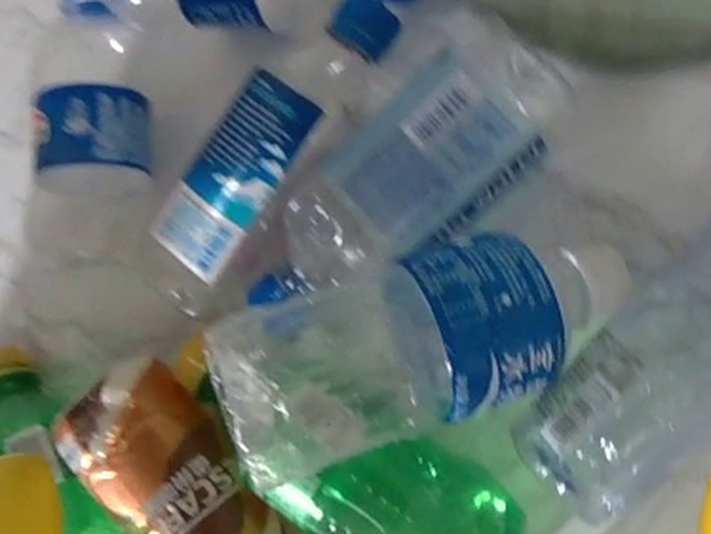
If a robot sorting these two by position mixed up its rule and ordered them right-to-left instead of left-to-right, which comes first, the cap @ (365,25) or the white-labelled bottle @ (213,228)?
The cap
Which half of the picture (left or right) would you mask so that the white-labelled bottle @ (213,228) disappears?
Left
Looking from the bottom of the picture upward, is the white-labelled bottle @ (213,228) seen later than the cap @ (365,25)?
No
